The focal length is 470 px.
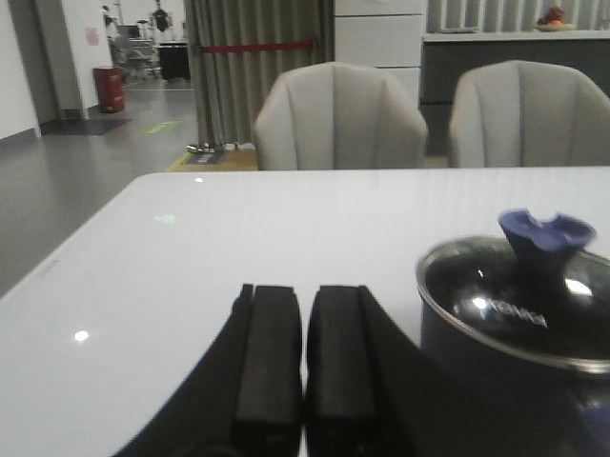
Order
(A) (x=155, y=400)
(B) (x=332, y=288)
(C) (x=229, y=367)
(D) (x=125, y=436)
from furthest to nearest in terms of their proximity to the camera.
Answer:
(A) (x=155, y=400)
(D) (x=125, y=436)
(B) (x=332, y=288)
(C) (x=229, y=367)

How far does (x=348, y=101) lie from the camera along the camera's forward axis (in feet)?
4.449

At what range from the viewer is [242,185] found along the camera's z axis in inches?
33.77

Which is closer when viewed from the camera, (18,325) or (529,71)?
(18,325)

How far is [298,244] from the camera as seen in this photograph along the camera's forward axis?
0.626 metres

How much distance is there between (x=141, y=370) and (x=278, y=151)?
3.136ft

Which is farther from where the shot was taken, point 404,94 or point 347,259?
point 404,94

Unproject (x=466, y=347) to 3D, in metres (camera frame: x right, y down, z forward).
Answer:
(0.108, 0.094, 0.315)

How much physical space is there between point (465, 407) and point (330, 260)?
51.2 centimetres

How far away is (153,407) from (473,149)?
3.713 ft

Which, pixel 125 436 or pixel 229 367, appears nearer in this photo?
pixel 229 367

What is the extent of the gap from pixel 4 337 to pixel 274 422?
0.477m

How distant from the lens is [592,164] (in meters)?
1.254

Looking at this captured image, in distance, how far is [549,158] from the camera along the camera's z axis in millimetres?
1315

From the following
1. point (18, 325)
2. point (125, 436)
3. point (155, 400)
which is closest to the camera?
point (125, 436)

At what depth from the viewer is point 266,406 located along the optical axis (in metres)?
0.075

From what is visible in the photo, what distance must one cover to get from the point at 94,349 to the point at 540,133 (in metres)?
1.272

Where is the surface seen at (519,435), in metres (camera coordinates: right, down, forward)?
(0.030, 0.032, 0.066)

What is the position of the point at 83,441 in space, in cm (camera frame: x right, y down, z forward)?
(-15.8, 16.7, 33.5)

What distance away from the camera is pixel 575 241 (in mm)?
313

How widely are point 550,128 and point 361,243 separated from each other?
946 mm

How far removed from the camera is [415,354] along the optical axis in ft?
0.276

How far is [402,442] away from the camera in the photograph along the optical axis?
6.6 centimetres
